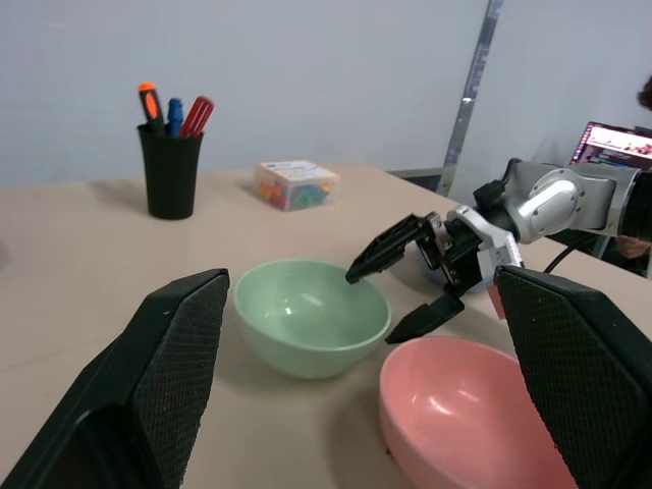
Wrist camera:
**please estimate depth for the point at (561, 220)
a) 69.4 cm
b) 36.0 cm**
b)

**How far back from the lens is the point at (458, 250)?
a) 33.3 cm
b) 58.4 cm
c) 19.0 cm
d) 102.4 cm**
a)

**Report the depth value at the point at (571, 308).
a) 15.8 cm
b) 7.2 cm**
b)

**In terms of depth, which comes first from the camera: the point at (308, 214) or the point at (162, 387)?
a) the point at (162, 387)
b) the point at (308, 214)**
a)

